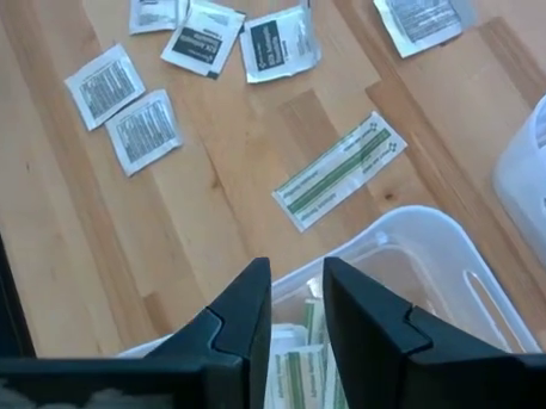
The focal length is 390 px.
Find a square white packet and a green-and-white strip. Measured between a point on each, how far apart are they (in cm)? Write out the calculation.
Square white packet: at (143, 130), depth ≈ 29.8 cm
Green-and-white strip: at (350, 162), depth ≈ 26.1 cm
Offset in the image plane ≈ 15.3 cm
Depth offset = 29.8 − 26.1 = 3.7 cm
Distance = √(offset in the image plane² + depth offset²) = √(15.3² + 3.7²) = 15.7 cm
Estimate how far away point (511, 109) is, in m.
0.244
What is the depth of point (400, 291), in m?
0.242
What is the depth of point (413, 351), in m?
0.060
